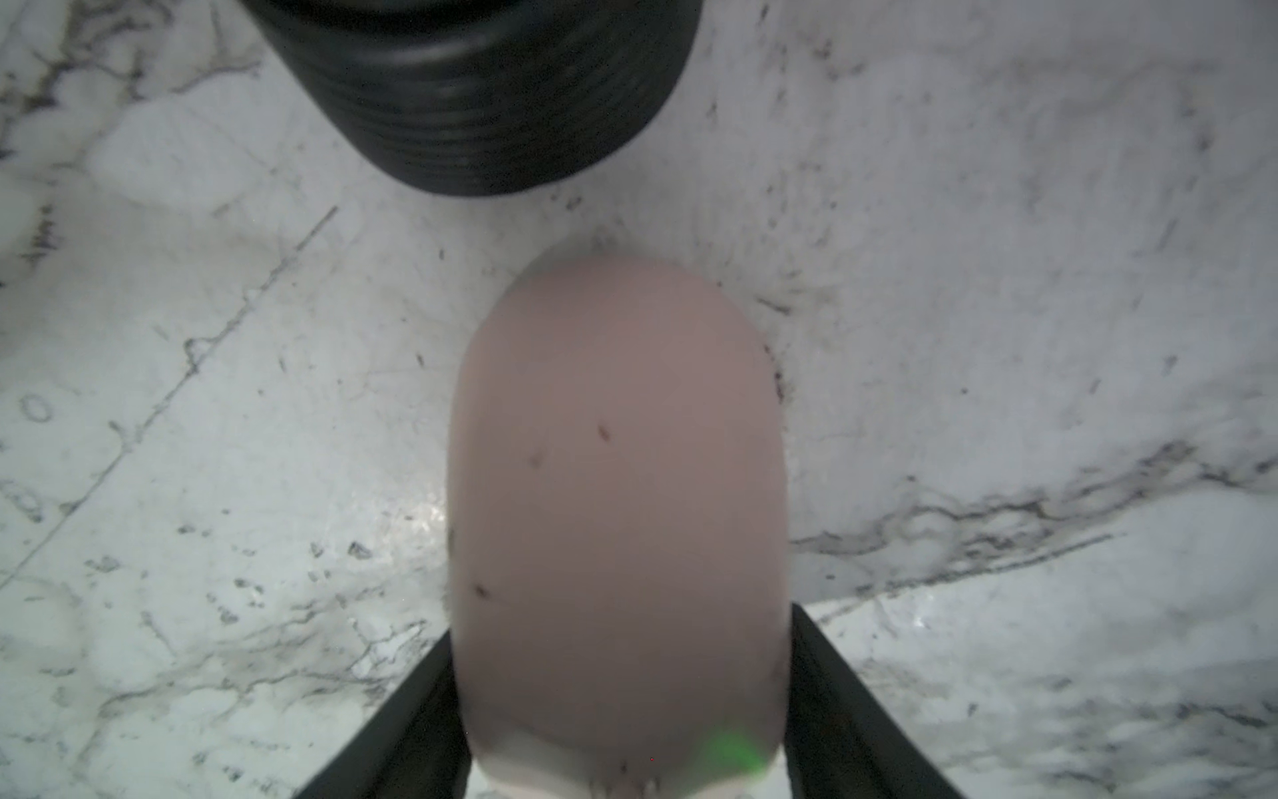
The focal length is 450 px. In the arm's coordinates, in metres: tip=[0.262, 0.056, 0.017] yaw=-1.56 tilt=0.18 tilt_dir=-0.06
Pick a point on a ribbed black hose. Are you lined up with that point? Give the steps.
Ribbed black hose: at (478, 88)
Going straight down, the gripper lands at: (625, 621)
Error right in the picture ~ -0.018 m
Error up in the picture ~ 0.091 m
Picture right, in the arm's axes = (cos(yaw), sin(yaw)) = (cos(-1.56), sin(-1.56)) = (0.011, -1.000)
Picture up, in the arm's axes = (-sin(yaw), cos(yaw)) = (1.000, 0.011)
Move = error right * picture right + error up * picture up = -0.018 * (0.011, -1.000) + 0.091 * (1.000, 0.011) = (0.091, 0.019) m
Goal = tip + move = (0.262, 0.056) + (0.091, 0.019) = (0.353, 0.075) m
Distance to move = sqrt(0.091**2 + 0.019**2) = 0.093 m
Lined up (within 0.02 m)? 0.093 >= 0.02, so no
